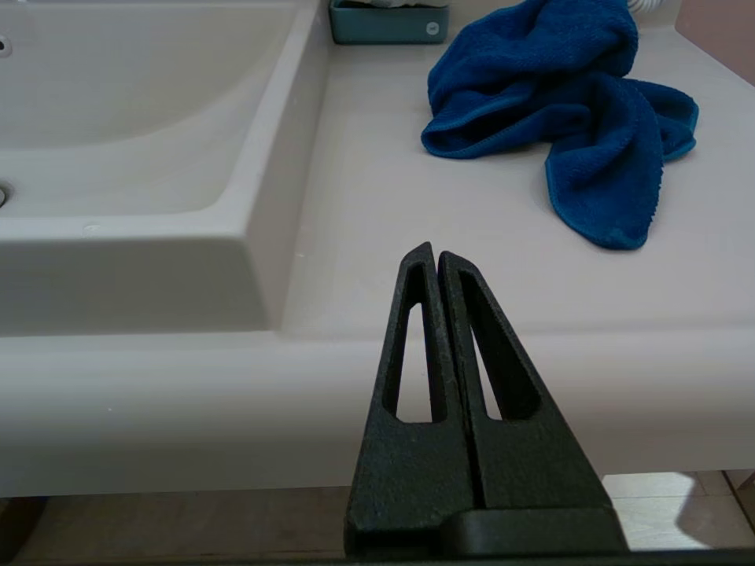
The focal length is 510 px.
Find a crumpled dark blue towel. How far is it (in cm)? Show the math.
Position in the image: (567, 103)
Opposite edges: (455, 37), (677, 158)
Apparent size = √((677 - 455)² + (158 - 37)²) = 253 px
Actual size ≈ 17.6 cm
Depth = focal length × actual size / apparent size = 510 × 17.6 / 253 = 35.5 cm
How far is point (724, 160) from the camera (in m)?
0.347
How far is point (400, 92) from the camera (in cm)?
43.1
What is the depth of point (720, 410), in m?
0.217
